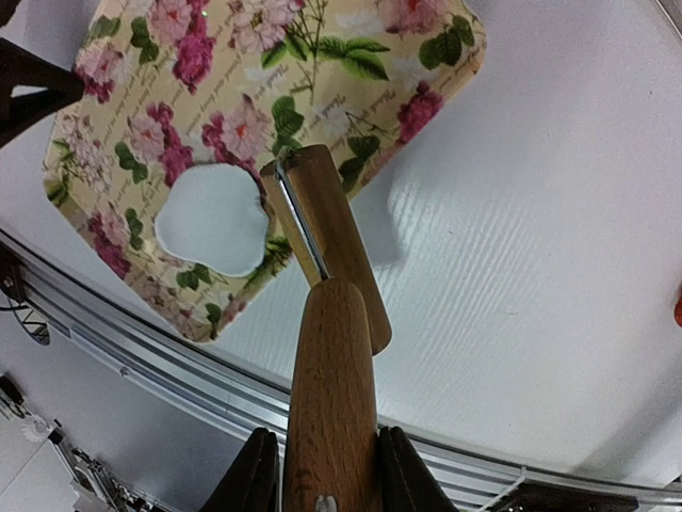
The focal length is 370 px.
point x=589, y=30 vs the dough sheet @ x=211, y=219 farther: the dough sheet @ x=211, y=219
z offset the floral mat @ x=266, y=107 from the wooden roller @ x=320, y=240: 5.0 cm
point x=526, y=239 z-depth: 19.5 cm
